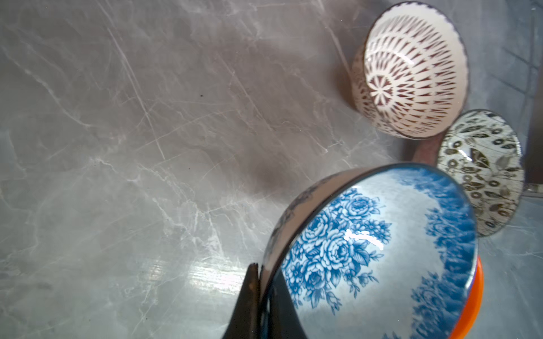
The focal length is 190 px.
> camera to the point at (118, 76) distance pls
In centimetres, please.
Estimated at 17.0 centimetres.
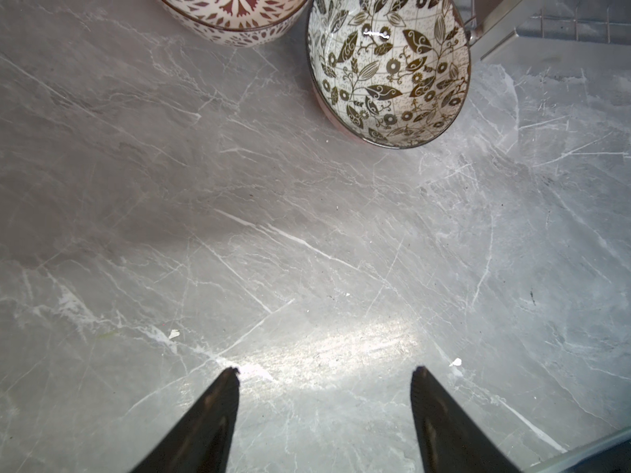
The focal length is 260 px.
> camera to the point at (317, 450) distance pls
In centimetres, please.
Estimated at 22.4 centimetres.
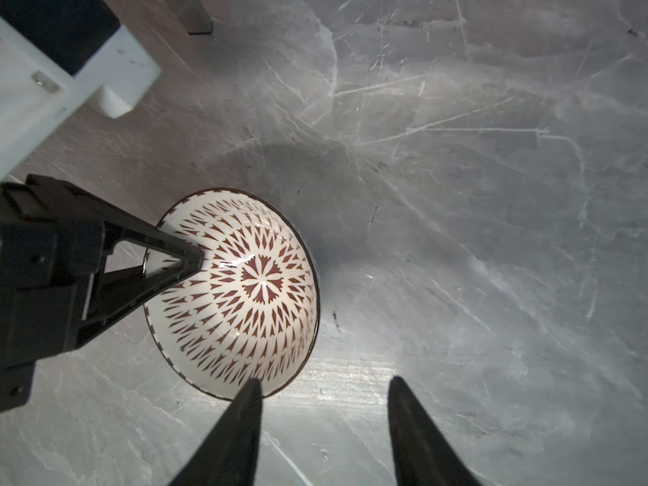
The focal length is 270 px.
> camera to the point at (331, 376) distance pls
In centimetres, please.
Estimated at 21.1 centimetres.
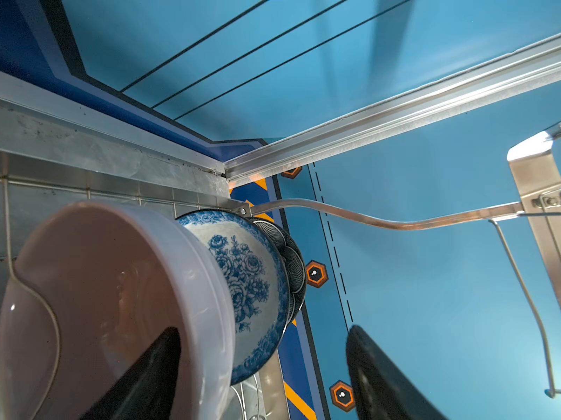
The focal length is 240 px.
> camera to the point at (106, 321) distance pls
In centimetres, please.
Estimated at 12.4 centimetres.
